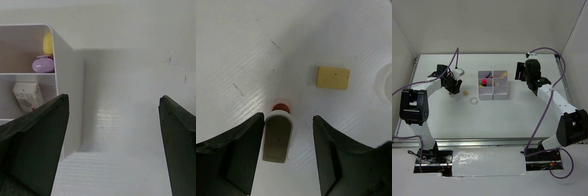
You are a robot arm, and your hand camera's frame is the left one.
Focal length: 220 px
Give the along-axis distance from the fingertip plane to the yellow stick at column 48, row 43.
A) 96 mm
B) 48 mm
Answer:
A
How far do I shift left or right to line up with the yellow stick at column 48, row 43?
A) left 73 mm
B) right 73 mm
Answer:
A
Find the left/right offset of the block at column 28, row 96 relative to the tips of the gripper.
A) left 121 mm
B) right 121 mm
Answer:
A
